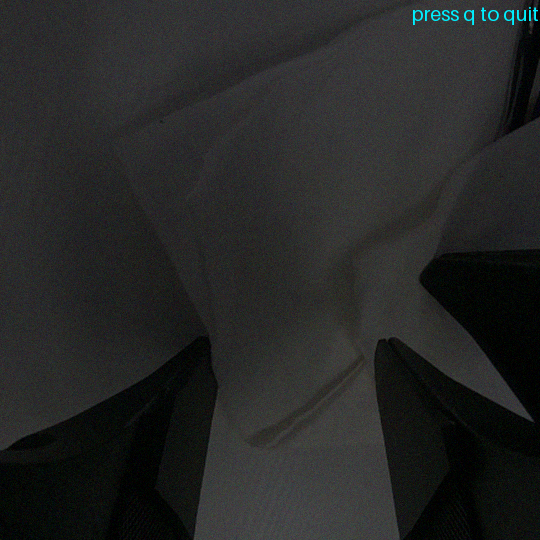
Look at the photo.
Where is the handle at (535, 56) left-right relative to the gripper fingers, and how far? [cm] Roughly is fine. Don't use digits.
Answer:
right by eight centimetres
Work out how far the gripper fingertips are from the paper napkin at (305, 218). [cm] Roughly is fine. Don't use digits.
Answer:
four centimetres
